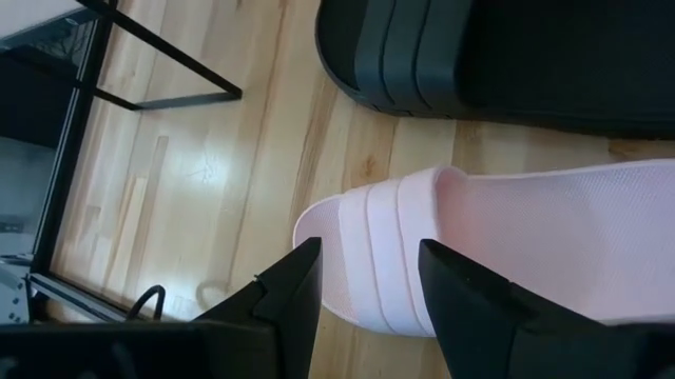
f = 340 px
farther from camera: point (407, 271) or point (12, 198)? point (12, 198)
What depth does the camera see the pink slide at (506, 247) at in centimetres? ~21.2 cm
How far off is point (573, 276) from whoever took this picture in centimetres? ~19.4 cm
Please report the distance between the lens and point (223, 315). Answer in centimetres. ~6.0 cm
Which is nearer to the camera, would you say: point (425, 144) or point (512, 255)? point (512, 255)
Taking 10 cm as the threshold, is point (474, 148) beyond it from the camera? yes
